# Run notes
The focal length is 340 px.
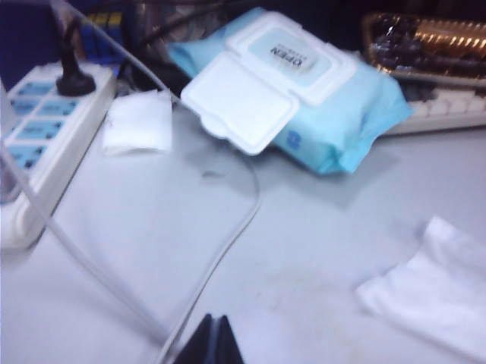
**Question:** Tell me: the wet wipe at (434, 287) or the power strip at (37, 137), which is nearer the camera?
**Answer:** I'd say the wet wipe.

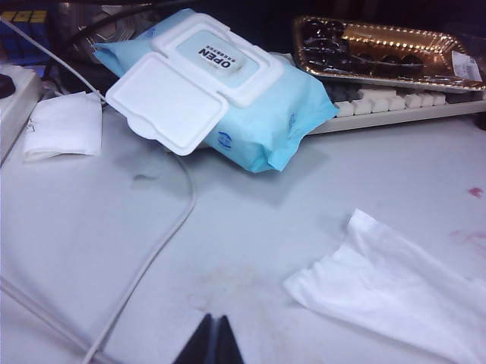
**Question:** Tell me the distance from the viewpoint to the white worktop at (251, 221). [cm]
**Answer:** The white worktop at (251, 221) sits about 29.7 centimeters away.

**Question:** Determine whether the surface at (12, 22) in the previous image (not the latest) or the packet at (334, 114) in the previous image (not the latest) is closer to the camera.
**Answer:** Should be the packet at (334, 114) in the previous image (not the latest).

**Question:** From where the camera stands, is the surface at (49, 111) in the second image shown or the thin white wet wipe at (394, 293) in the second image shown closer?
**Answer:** That's the thin white wet wipe at (394, 293) in the second image shown.

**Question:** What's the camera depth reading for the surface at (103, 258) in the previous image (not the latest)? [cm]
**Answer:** Roughly 25.6 centimeters from the viewpoint.

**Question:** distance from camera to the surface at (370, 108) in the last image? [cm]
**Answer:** Depth: 40.8 centimeters.

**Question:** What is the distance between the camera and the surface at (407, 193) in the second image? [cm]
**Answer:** I'd say 34.6 centimeters.

